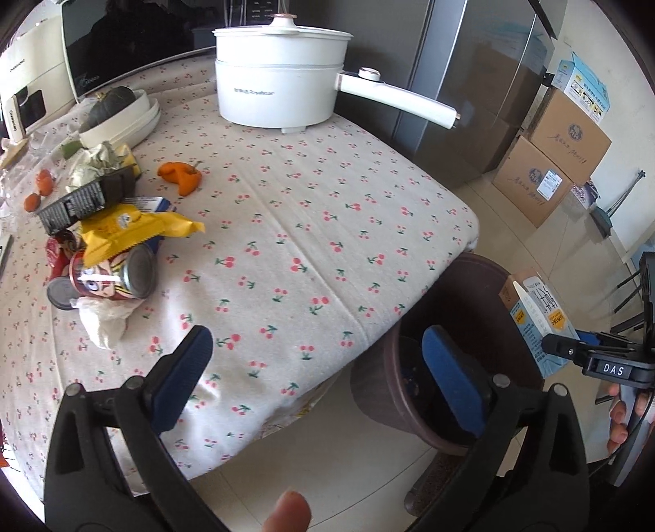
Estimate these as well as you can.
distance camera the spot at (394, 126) About 0.486 meters
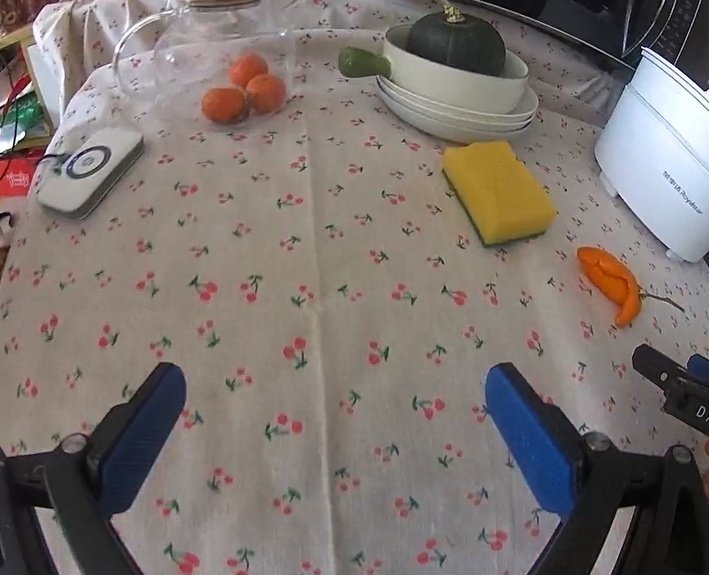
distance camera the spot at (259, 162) About 0.258 meters
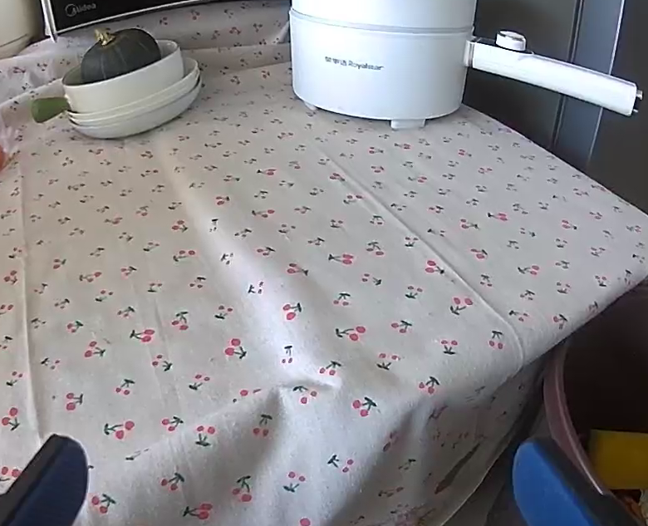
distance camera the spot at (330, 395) About 0.268 meters
